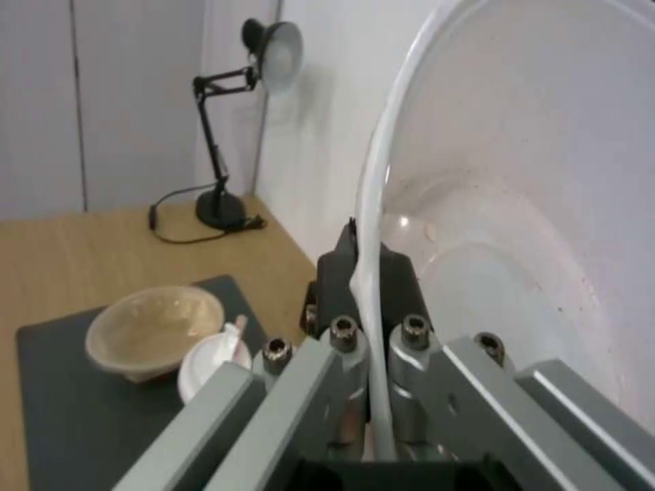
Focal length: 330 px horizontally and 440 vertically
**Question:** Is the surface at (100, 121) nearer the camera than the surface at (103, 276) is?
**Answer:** no

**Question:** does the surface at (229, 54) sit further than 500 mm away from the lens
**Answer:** yes

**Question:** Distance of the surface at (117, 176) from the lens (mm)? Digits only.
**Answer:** 1193

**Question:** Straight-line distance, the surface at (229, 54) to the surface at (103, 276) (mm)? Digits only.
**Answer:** 699

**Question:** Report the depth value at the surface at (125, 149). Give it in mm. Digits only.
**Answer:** 1178

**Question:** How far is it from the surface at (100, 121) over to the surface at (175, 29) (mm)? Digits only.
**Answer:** 342

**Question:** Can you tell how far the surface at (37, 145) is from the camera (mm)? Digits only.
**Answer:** 996

